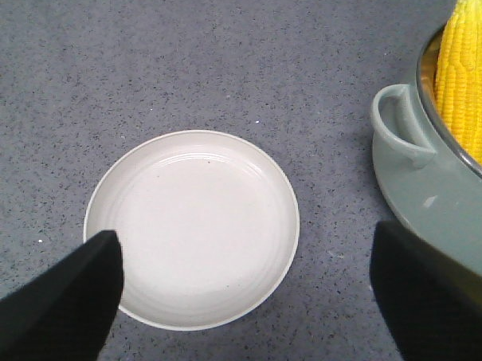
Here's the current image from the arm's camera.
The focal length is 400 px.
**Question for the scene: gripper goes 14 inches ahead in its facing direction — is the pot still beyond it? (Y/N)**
N

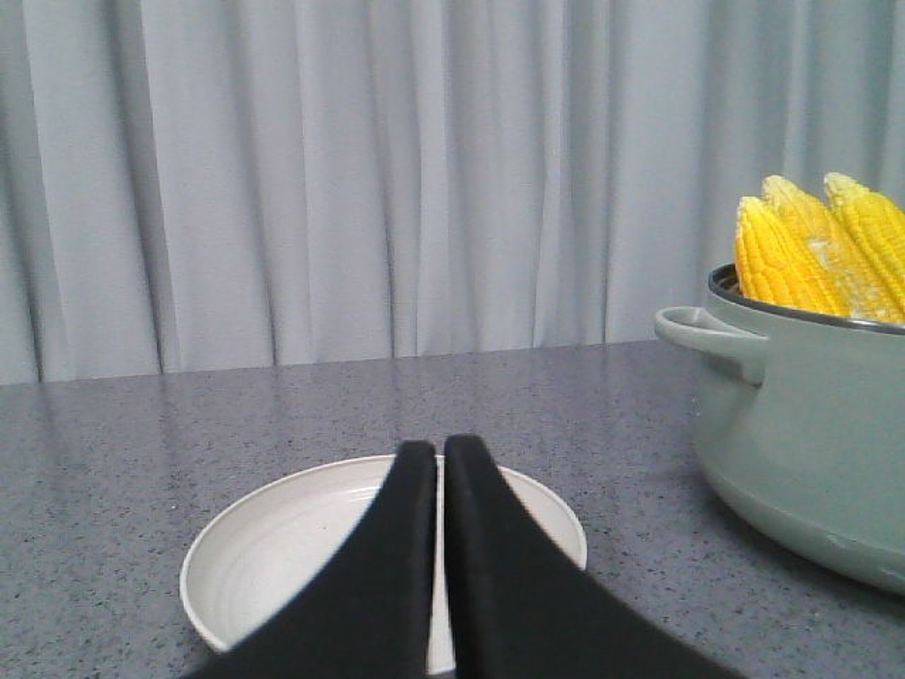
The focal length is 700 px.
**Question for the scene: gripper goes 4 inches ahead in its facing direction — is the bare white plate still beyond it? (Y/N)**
Y

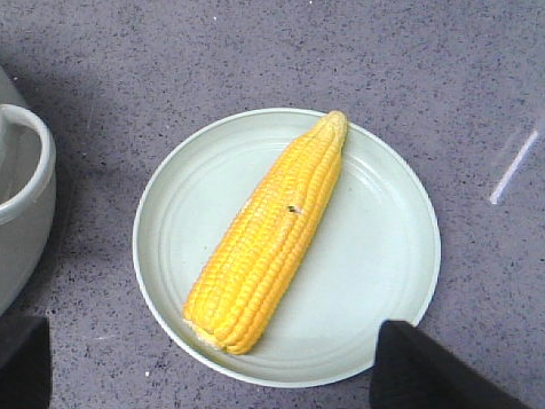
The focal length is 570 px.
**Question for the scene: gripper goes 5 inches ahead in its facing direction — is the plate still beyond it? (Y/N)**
Y

